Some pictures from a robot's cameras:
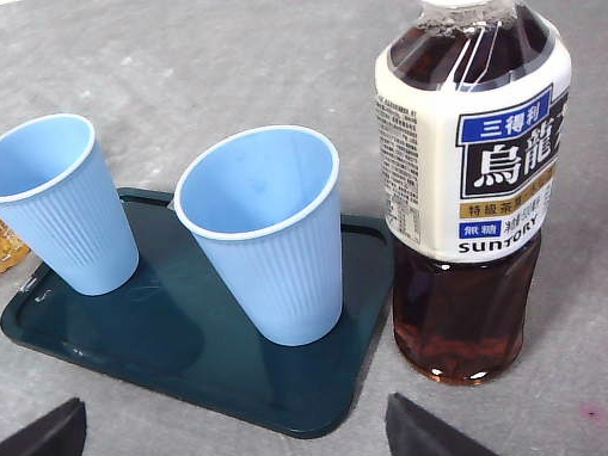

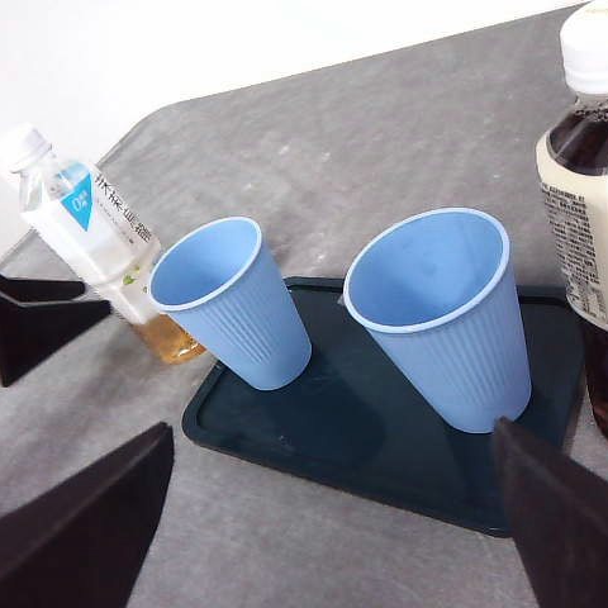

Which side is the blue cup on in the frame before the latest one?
Left.
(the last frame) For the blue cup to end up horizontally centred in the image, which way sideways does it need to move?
Left.
